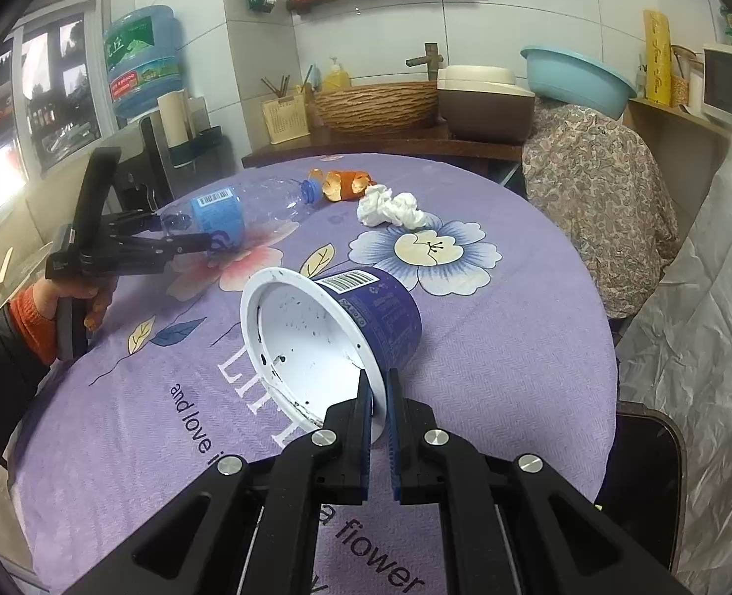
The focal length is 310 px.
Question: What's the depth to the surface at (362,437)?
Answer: 8.2 cm.

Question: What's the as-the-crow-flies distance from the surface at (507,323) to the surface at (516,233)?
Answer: 12.9 cm.

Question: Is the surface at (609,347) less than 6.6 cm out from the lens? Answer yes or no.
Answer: No.

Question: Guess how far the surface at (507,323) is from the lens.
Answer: 19.4 cm.

